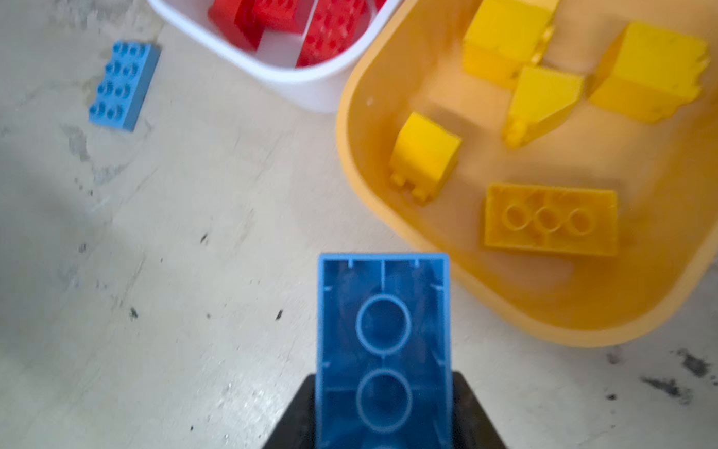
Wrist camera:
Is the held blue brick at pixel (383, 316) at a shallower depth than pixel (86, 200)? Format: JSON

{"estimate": true}

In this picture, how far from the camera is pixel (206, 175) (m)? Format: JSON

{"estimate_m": 0.251}

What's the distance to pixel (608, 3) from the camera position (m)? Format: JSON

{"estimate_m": 0.202}

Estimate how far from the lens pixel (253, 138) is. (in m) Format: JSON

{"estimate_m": 0.248}

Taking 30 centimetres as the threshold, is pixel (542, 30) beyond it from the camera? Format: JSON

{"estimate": false}

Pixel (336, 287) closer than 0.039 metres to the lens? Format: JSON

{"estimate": false}

